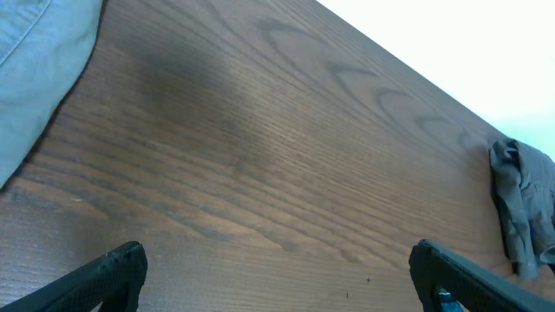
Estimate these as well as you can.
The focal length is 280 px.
Distance (pixel column 202, row 282, the grey shorts at column 525, row 208): 62.4 cm
lens-to-grey shorts at column 525, row 208 distance: 54.5 cm
pixel column 447, row 99 depth from viewpoint: 57.4 cm
pixel column 303, row 224 distance from pixel column 447, row 99: 45.3 cm
